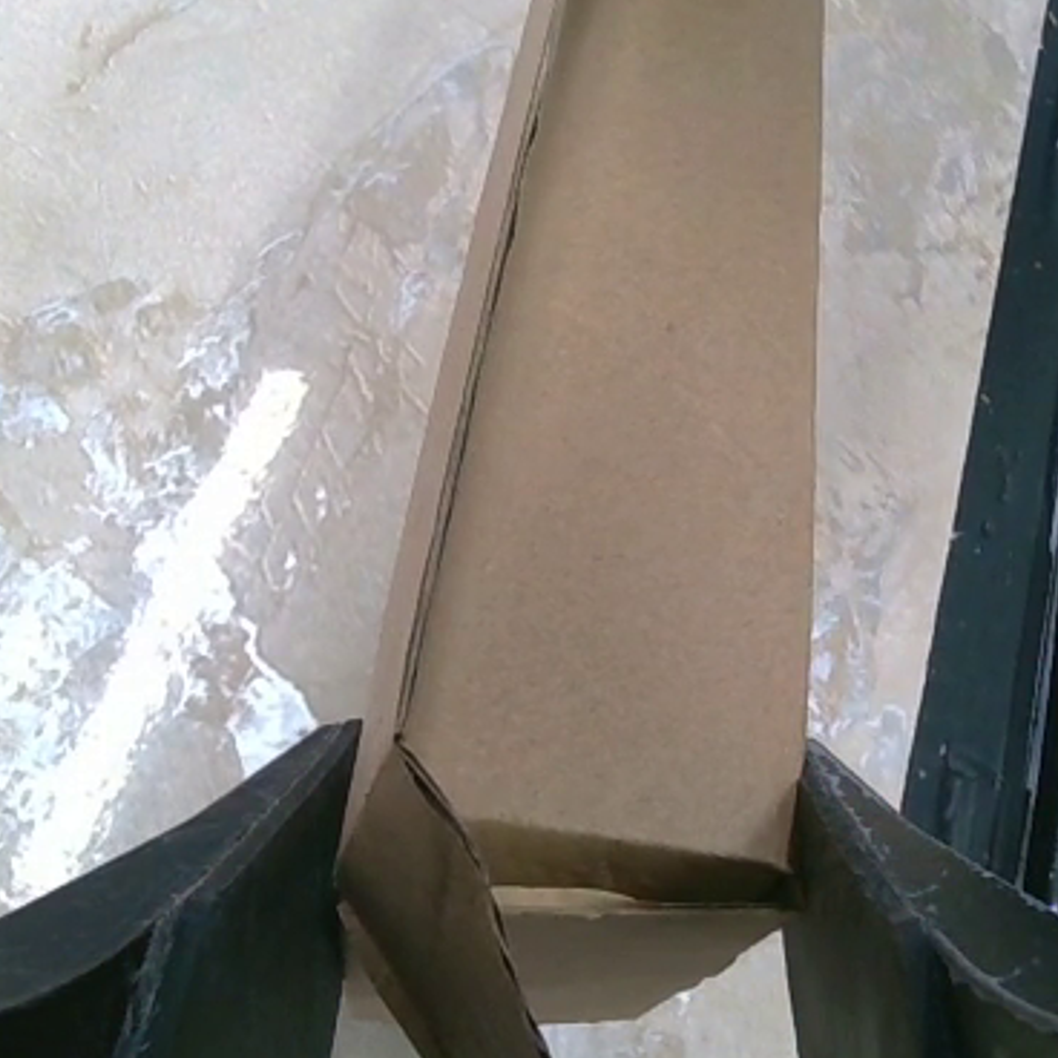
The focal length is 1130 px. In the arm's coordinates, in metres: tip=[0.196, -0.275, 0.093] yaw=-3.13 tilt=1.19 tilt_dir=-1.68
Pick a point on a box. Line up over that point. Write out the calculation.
Box: at (585, 734)
Going straight down, the gripper lands at: (568, 757)
Error right in the image ≈ -0.004 m
Error up in the image ≈ -0.001 m
Image right, in the arm's axes = (cos(yaw), sin(yaw)) = (cos(-3.13), sin(-3.13)) = (-1.000, -0.012)
Image up, in the arm's axes = (-sin(yaw), cos(yaw)) = (0.012, -1.000)
Move = error right × image right + error up × image up = -0.004 × (-1.000, -0.012) + (-0.001) × (0.012, -1.000) = (0.004, 0.001) m
Goal = tip + move = (0.196, -0.275) + (0.004, 0.001) = (0.200, -0.274) m
Distance to move = √(0.004² + 0.001²) = 0.004 m
Already lined up (within 0.02 m)? 0.004 < 0.02, so yes
